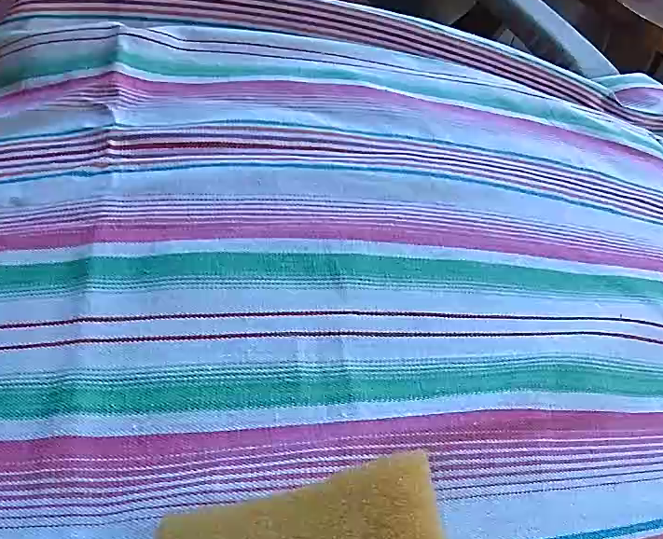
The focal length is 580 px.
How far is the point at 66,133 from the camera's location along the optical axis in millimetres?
217

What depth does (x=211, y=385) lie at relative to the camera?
14.8 centimetres

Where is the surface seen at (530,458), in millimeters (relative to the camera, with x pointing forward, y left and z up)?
(151, -58, -51)

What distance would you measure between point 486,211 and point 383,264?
0.202 ft

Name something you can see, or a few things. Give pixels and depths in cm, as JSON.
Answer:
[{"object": "striped cloth", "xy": [303, 282], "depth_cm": 18.0}]

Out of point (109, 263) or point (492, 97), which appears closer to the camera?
point (109, 263)

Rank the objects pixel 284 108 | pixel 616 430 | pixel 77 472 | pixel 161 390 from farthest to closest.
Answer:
1. pixel 284 108
2. pixel 616 430
3. pixel 161 390
4. pixel 77 472

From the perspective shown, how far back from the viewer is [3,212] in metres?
0.182

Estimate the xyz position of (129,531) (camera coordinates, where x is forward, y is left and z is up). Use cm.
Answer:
(11.6, 4.7, -5.8)

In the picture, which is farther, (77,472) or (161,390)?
(161,390)

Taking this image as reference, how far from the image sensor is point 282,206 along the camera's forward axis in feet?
0.670

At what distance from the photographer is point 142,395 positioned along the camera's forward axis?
0.142m

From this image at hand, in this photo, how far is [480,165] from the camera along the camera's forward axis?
252mm

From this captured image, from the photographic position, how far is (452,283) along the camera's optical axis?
0.638ft

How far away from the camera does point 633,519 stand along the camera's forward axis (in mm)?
144

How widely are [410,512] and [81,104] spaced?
21.7 cm

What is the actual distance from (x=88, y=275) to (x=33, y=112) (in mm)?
109

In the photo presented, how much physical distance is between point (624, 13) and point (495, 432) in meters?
0.698
